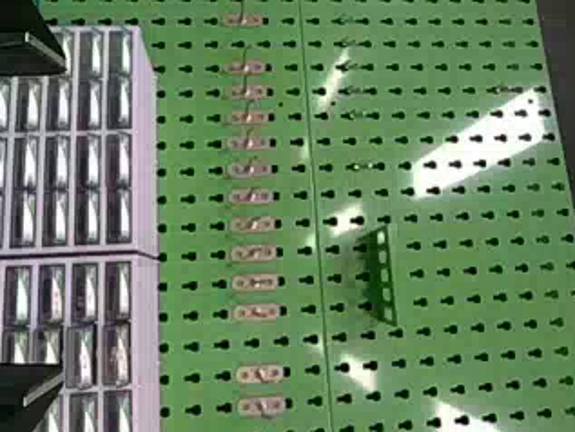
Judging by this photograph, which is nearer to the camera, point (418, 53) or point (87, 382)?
point (87, 382)

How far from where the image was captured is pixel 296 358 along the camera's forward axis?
2.151 feet

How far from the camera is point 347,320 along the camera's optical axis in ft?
2.230

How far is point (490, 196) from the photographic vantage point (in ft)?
2.491

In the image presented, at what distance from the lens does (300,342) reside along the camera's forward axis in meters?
0.661

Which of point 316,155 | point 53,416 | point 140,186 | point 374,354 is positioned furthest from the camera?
point 316,155

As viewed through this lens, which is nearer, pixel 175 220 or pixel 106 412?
pixel 106 412

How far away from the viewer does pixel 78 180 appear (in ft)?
1.672

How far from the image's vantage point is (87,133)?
0.521 m

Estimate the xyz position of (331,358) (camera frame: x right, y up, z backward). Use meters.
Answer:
(0.072, -0.240, -0.664)

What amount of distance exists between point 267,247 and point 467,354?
0.392 metres

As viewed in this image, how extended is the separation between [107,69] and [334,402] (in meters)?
0.626

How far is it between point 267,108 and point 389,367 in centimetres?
50.6

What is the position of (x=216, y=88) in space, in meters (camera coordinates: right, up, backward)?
(-0.132, 0.238, -0.721)

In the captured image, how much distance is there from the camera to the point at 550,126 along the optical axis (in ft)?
2.644

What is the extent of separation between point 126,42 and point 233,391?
563 mm

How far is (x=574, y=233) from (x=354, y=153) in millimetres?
438

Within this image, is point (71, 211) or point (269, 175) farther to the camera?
point (269, 175)

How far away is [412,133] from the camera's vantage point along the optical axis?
76.1cm

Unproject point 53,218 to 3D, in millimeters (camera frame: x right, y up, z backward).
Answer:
(-310, -4, -494)

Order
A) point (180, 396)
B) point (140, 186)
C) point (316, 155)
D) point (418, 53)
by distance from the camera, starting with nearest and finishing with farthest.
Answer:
point (140, 186) < point (180, 396) < point (316, 155) < point (418, 53)

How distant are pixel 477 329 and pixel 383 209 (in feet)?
0.889

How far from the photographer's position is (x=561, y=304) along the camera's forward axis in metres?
0.741
